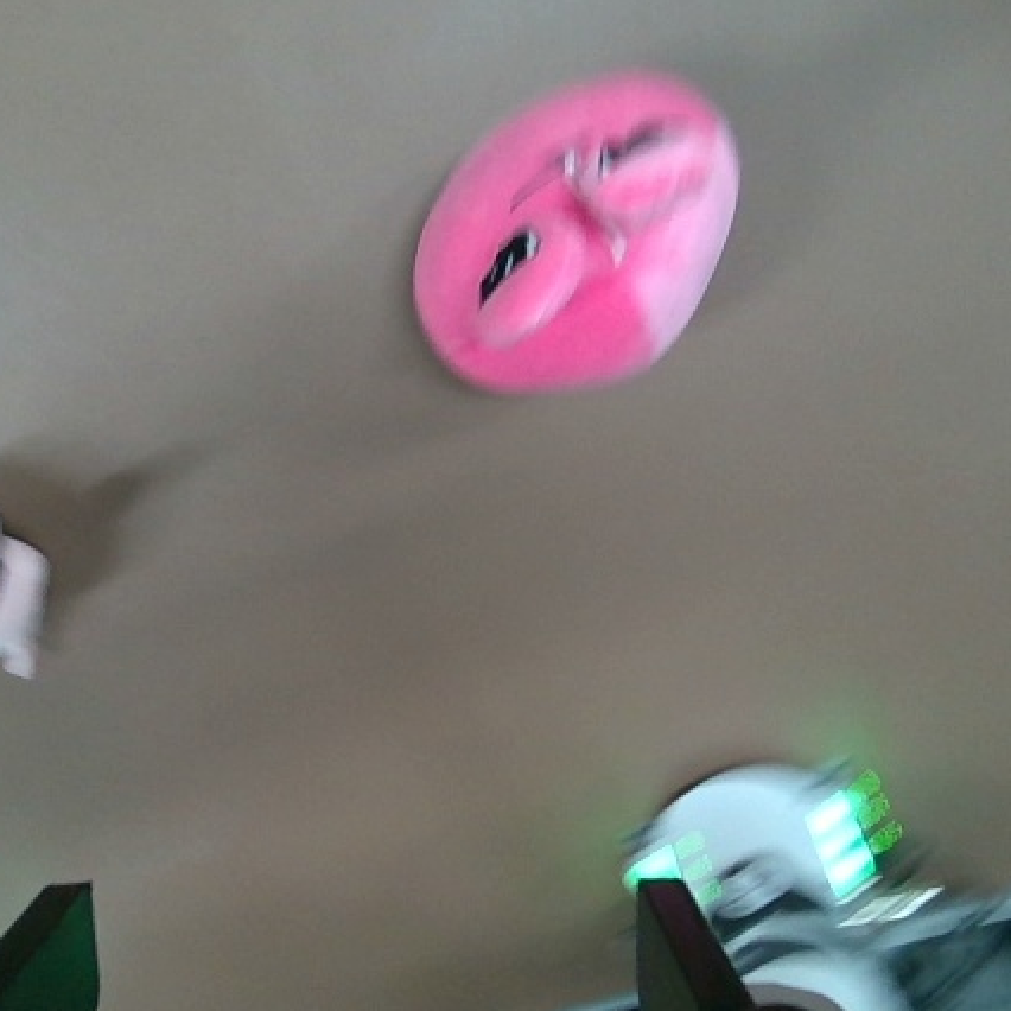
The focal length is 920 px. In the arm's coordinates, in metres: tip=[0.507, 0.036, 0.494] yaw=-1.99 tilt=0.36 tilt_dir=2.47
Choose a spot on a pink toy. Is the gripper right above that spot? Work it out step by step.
Pink toy: at (573, 236)
Spot straight below the gripper: (464, 350)
Offset right in the picture ≈ 0.052 m
Offset up in the picture ≈ 0.071 m
Picture right, in the arm's axes = (cos(yaw), sin(yaw)) = (cos(-1.99), sin(-1.99)) = (-0.407, -0.913)
Picture up, in the arm's axes = (-sin(yaw), cos(yaw)) = (0.913, -0.407)
Move = offset right × picture right + offset up × picture up = 0.052 × (-0.407, -0.913) + 0.071 × (0.913, -0.407) = (0.044, -0.076) m
New position = tip + move = (0.507, 0.036) + (0.044, -0.076) = (0.551, -0.040) m
Length of the move = √(0.044² + (-0.076)²) = 0.088 m
Lined up (within 0.02 m)? 0.088 ≥ 0.02, so no
